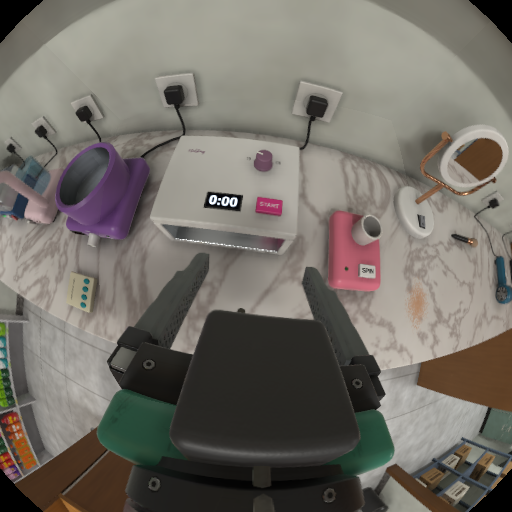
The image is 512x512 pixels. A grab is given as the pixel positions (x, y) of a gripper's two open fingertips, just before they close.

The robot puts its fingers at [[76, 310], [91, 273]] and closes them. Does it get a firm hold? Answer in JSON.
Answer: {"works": true}

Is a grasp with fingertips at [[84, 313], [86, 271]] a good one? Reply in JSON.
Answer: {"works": true}

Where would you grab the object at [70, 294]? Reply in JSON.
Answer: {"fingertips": [[77, 311], [86, 271]]}

